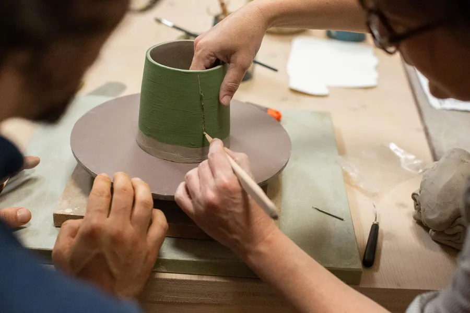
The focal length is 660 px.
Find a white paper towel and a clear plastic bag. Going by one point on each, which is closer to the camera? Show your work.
White paper towel: pixel (330, 65), depth ≈ 130.6 cm
Clear plastic bag: pixel (380, 168), depth ≈ 100.4 cm
Compare the depths: 100.4 < 130.6
Answer: clear plastic bag
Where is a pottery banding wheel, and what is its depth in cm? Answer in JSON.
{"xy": [164, 175], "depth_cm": 83.3}
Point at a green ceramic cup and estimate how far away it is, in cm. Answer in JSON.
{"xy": [179, 105], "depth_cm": 82.0}
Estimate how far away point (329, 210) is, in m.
0.888
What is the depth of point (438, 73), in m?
0.721
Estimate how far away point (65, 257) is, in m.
0.728
